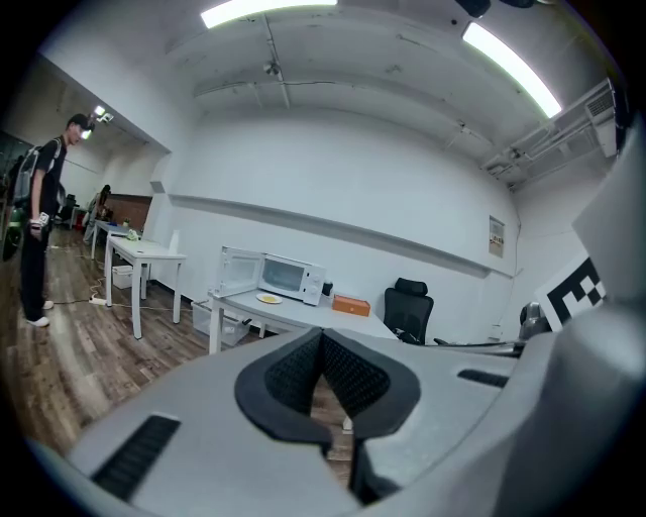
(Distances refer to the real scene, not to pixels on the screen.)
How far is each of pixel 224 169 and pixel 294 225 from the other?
1.25 meters

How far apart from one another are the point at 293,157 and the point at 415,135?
5.631 feet

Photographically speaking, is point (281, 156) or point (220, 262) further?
point (281, 156)

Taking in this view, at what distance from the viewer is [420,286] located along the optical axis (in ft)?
4.92

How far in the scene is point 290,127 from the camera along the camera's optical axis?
1643 millimetres

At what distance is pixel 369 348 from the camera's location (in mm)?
76

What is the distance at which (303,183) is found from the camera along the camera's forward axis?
63.30 inches

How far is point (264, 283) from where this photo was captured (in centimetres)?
102.9

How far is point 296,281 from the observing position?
4.022 ft

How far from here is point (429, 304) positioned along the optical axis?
140.3 cm

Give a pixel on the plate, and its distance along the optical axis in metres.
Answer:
(268, 299), 0.843 metres

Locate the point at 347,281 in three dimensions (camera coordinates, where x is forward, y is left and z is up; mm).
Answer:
(1688, -284, -275)

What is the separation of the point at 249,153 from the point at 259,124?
535mm

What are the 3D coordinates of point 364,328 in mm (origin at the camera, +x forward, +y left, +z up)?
(756, -227, -385)

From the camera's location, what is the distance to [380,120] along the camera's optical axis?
5.316 ft

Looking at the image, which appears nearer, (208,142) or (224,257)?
(224,257)

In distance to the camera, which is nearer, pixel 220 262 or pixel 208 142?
pixel 220 262

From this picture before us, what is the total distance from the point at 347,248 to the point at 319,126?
1.64m
